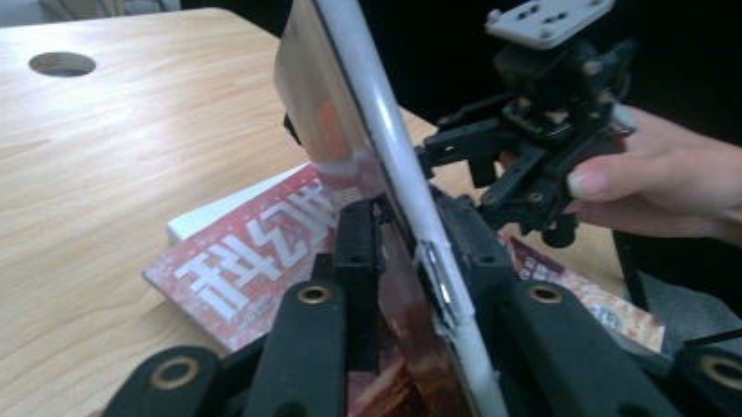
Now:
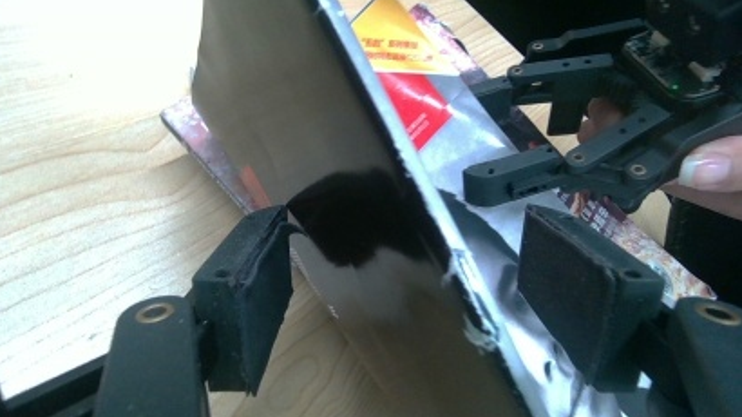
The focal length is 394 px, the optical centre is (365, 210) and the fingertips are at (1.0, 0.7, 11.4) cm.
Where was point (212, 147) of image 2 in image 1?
[183, 291]
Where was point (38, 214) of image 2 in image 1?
[50, 375]
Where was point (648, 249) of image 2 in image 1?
[591, 293]
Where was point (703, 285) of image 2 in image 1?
[650, 317]
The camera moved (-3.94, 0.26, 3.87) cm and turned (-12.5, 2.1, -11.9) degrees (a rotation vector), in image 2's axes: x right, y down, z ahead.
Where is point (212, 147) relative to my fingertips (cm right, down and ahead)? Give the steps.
Match in image 1: (183, 291)
Lens distortion: small
Corrected for the turn = (183, 291) rotated by (12.5, -2.1, 11.9) degrees = (163, 164)
Parallax in x = 163 - 212 = -49 px
Pixels from centre = 163 - 365 = -202 px
Depth = (focal length · move right - pixels from centre · move ahead) / parallax = (394 · (-3.94) - (-202) · 3.87) / (-49) = (-1552.36 - (-781.74)) / (-49) = -770.62 / (-49) = 15.7 cm
Right of the camera = (x - centre x) · depth / focal length = (212 - 365) · 15.7 / 394 = -6.1 cm
Down from the camera = (y - centre y) · depth / focal length = (147 - 210) · 15.7 / 394 = -2.5 cm
Offset = (right, down, depth) - fingertips = (-6.1, -2.5, 15.7) - (1.0, 0.7, 11.4) = (-7.1, -3.2, 4.3) cm
Between the fingers? no
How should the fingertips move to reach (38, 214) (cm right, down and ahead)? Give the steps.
Match in image 1: (50, 375)
Lens distortion: small
Corrected for the turn = (50, 375) rotated by (12.5, -2.1, 11.9) degrees = (23, 218)
Parallax in x = 23 - 38 = -15 px
Pixels from centre = 23 - 365 = -342 px
Depth = (focal length · move right - pixels from centre · move ahead) / parallax = (394 · (-3.94) - (-342) · 3.87) / (-15) = (-1552.36 - (-1323.54)) / (-15) = -228.82 / (-15) = 15.3 cm
Right of the camera = (x - centre x) · depth / focal length = (38 - 365) · 15.3 / 394 = -12.7 cm
Down from the camera = (y - centre y) · depth / focal length = (214 - 210) · 15.3 / 394 = 0.2 cm
Offset = (right, down, depth) - fingertips = (-12.7, 0.2, 15.3) - (1.0, 0.7, 11.4) = (-13.7, -0.5, 3.9) cm
Between the fingers? no
